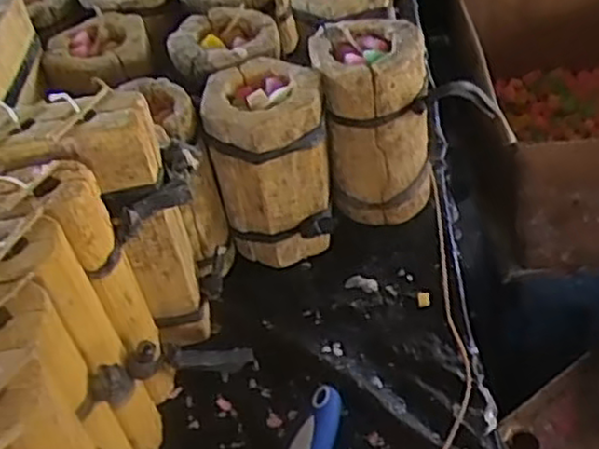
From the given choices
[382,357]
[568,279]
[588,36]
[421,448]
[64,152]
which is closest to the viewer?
[64,152]

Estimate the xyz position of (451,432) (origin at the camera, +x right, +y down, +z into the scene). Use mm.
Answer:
(106, 145, 502)

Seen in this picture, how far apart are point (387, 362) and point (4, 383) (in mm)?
303

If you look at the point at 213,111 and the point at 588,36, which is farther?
the point at 588,36

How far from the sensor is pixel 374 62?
21.99 inches

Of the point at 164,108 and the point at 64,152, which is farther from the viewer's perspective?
the point at 164,108

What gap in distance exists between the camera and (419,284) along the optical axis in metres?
0.603

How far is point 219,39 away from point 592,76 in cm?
70.8

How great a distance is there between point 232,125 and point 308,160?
0.071 m

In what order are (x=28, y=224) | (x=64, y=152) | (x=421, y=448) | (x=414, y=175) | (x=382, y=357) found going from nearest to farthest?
(x=28, y=224) → (x=64, y=152) → (x=421, y=448) → (x=382, y=357) → (x=414, y=175)

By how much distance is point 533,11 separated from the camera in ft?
3.408

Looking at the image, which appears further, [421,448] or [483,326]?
[483,326]

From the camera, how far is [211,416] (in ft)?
1.781

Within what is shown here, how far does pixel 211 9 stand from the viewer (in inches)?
25.71

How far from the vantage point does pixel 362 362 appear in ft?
1.826

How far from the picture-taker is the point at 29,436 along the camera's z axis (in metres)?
0.318

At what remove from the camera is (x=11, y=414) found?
1.032ft

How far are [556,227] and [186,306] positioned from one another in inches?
17.78

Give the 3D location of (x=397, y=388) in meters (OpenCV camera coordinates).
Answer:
(0.073, 0.122, 0.538)

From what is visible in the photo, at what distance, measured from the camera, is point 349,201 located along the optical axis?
25.61 inches

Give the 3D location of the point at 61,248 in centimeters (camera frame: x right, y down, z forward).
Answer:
(-12.5, 1.3, 39.0)

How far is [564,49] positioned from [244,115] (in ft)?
2.383

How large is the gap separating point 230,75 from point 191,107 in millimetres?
50
